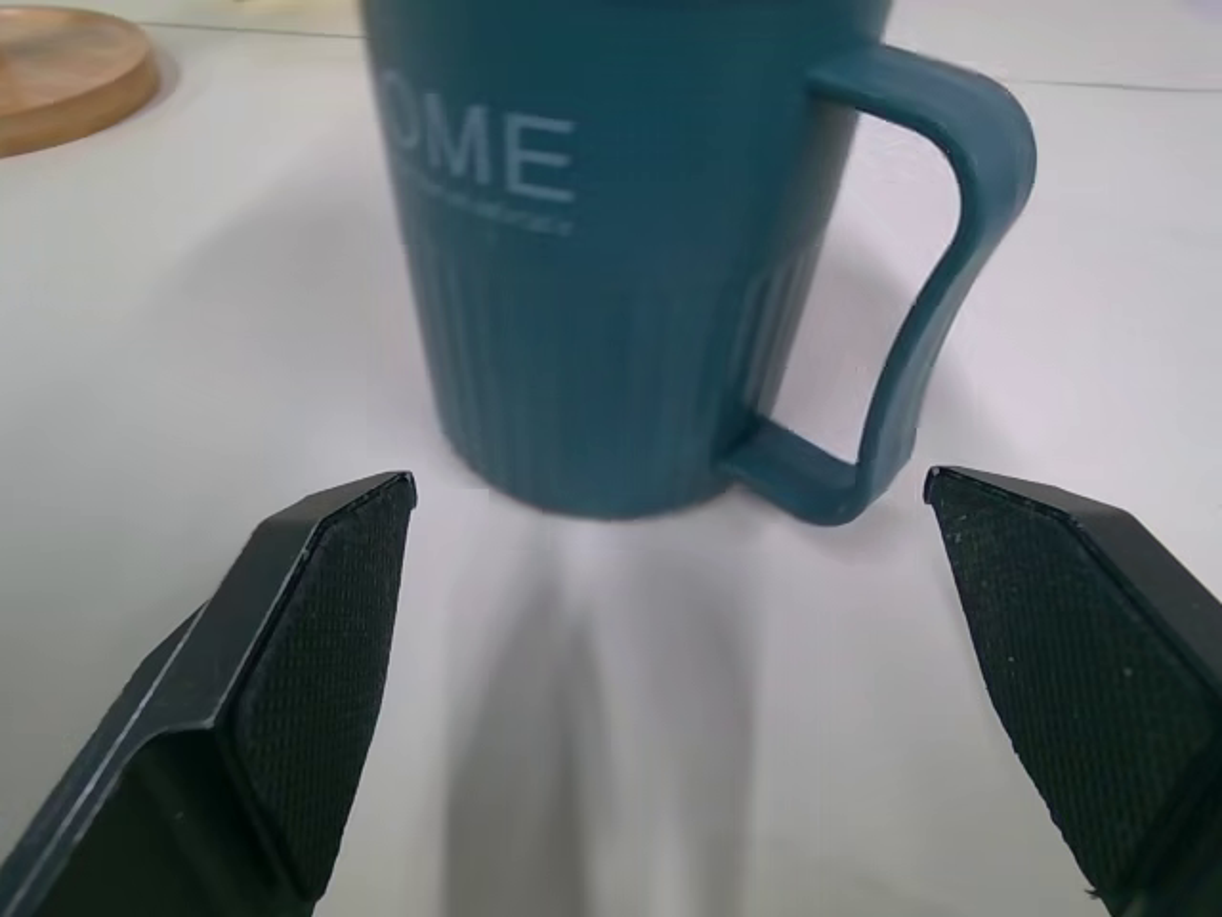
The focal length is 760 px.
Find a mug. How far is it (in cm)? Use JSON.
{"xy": [617, 170], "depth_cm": 9.4}
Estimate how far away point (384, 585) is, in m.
0.089
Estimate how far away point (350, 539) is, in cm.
7.9
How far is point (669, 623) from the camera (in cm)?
13.3
